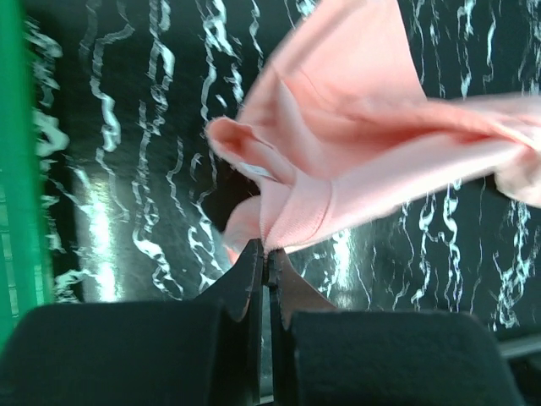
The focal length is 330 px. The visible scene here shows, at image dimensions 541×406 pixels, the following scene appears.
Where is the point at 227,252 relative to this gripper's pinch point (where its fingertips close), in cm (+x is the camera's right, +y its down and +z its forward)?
(-4.6, 3.1, 21.3)

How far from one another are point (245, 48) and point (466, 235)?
0.383 m

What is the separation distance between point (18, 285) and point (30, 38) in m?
0.216

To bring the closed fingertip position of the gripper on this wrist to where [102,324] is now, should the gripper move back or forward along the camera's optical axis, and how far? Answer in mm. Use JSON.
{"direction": "back", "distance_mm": 117}

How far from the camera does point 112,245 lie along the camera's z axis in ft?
1.082

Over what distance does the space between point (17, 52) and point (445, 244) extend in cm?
50.5

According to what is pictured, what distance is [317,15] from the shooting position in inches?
13.61

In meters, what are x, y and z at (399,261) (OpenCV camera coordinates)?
(0.168, 0.073, 0.434)

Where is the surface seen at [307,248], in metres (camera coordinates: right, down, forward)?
(0.042, 0.050, 0.390)

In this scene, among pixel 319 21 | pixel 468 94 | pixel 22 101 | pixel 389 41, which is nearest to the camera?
pixel 22 101

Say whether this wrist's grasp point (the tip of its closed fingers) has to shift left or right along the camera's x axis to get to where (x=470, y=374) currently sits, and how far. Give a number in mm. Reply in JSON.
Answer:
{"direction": "right", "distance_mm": 20}

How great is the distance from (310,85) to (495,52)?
0.284 meters

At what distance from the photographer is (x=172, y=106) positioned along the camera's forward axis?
0.328 m

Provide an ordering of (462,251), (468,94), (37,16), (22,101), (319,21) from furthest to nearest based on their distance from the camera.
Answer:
(462,251), (468,94), (319,21), (37,16), (22,101)

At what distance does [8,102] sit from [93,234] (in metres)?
0.133

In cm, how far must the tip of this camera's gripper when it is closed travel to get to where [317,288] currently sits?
6.1

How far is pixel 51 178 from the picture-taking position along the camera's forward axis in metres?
0.306

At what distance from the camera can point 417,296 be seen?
0.451 meters

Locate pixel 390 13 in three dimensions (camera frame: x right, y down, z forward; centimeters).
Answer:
(13.5, -22.0, 37.2)

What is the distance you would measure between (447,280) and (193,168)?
379 millimetres

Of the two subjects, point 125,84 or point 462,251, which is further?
point 462,251

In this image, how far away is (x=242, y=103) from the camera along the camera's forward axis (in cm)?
34.7

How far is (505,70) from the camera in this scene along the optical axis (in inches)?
17.33

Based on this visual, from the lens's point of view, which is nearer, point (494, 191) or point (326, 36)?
point (326, 36)

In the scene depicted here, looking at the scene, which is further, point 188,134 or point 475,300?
point 475,300

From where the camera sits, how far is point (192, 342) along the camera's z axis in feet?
0.137

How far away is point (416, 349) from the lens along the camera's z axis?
31 mm
